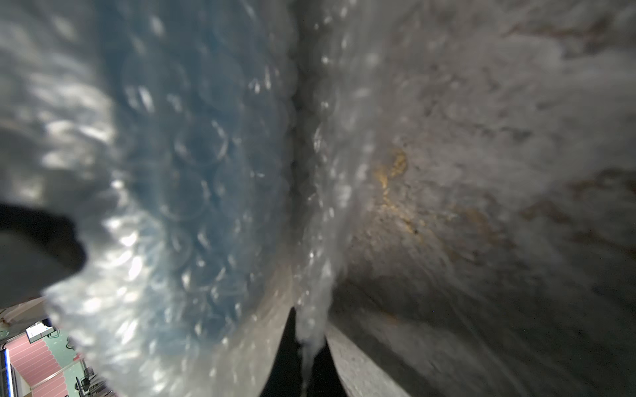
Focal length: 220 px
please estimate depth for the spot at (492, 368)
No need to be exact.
6 cm

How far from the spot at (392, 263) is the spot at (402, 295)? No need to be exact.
1 cm

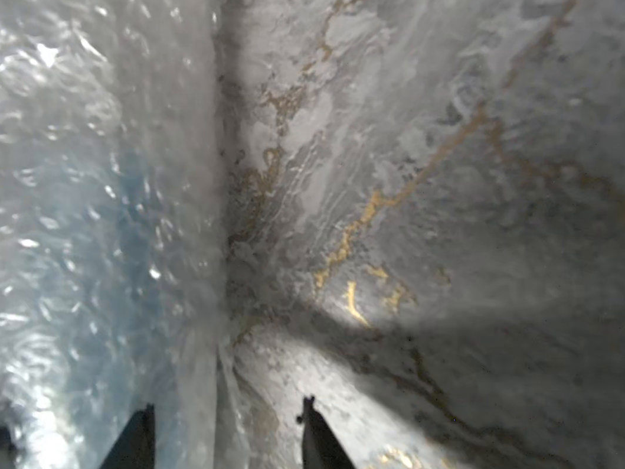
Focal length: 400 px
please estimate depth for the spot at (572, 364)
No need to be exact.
9 cm

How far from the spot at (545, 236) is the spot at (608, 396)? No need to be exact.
3 cm

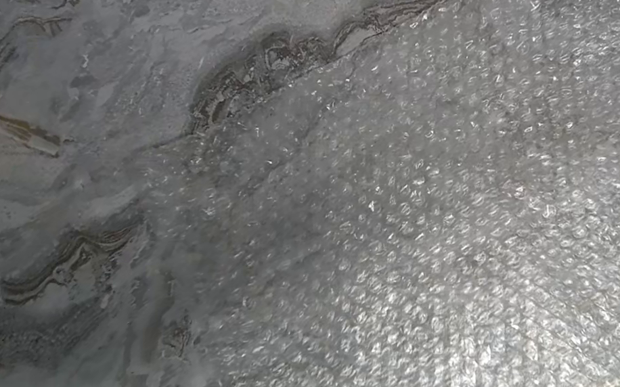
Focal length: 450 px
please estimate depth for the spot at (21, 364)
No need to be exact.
30 cm

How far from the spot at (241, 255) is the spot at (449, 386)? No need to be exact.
14 cm

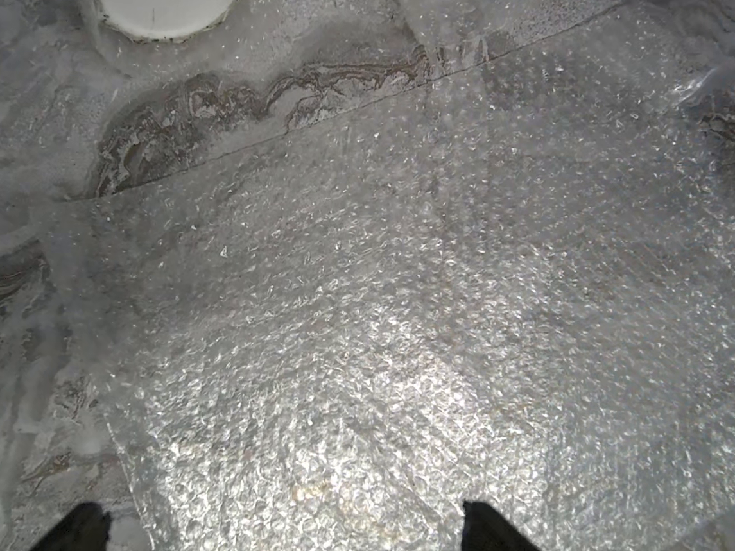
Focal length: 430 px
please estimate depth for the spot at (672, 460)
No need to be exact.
30 cm

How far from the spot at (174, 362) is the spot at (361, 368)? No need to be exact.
10 cm

